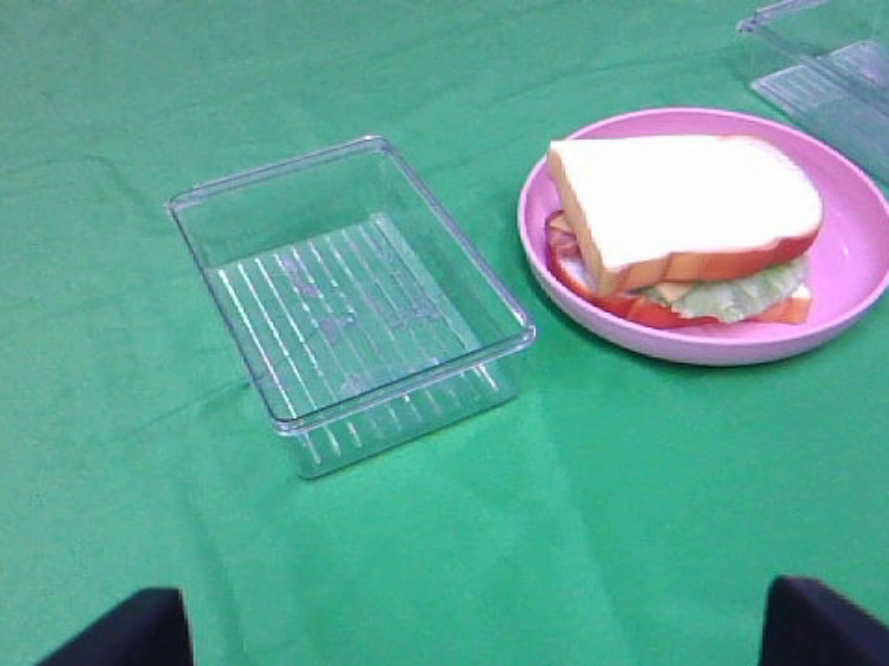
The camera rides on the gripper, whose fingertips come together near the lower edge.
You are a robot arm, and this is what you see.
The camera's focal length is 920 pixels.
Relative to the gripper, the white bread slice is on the right.
